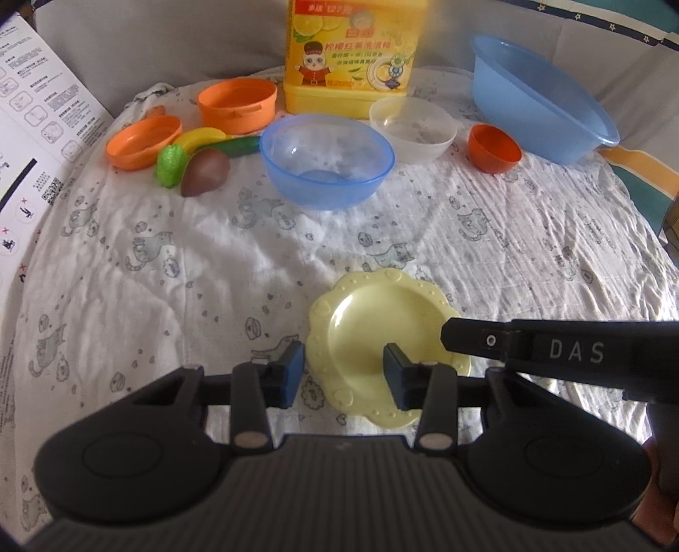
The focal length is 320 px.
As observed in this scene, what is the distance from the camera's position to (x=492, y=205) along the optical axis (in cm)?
29.0

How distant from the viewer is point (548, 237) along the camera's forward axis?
0.908ft

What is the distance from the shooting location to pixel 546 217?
294 millimetres

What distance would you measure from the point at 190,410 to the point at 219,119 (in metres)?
0.305

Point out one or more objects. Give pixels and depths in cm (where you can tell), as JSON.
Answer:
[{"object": "white cloth", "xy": [509, 255], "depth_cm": 25.4}, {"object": "orange pot", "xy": [238, 106]}, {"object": "yellow detergent jug", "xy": [354, 55], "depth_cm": 28.3}, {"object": "banana", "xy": [202, 139], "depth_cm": 27.2}, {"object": "blue bowl", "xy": [327, 161], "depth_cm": 28.8}, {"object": "small yellow plate", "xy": [374, 336], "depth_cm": 17.4}]

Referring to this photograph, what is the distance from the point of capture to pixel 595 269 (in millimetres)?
256

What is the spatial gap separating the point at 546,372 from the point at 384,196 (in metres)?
0.211

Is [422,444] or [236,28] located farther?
[236,28]

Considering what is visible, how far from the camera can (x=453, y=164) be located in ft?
1.036

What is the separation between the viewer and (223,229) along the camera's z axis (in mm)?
231

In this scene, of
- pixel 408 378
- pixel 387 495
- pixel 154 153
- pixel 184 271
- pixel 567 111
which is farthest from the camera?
pixel 567 111

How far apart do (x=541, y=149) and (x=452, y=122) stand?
6.72 inches

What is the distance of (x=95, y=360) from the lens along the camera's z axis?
0.161 metres

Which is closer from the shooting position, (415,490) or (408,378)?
(415,490)

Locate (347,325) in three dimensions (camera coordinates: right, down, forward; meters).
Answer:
(0.003, 0.029, 0.174)

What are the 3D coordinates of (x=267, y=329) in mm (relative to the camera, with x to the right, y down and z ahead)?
(-47, 35, 191)

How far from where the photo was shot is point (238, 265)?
0.214 meters

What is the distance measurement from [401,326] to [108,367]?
0.193 metres
